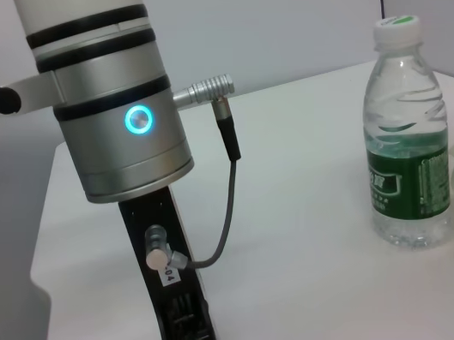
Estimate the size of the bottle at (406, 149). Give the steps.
True size ≈ 17.8 cm
Edges: (398, 17), (413, 247)
Size in pixels = sqrt((413 - 398)^2 + (247 - 17)^2) = 230 px
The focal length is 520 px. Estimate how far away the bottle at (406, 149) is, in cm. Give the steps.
Depth = focal length * true size / size in pixels = 520 * 17.8 / 230 = 40.2 cm
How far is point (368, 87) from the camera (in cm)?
39.5
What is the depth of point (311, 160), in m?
0.600
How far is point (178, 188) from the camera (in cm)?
60.1
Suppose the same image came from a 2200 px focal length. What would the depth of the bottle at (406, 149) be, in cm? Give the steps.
Depth = focal length * true size / size in pixels = 2200 * 17.8 / 230 = 170.3 cm
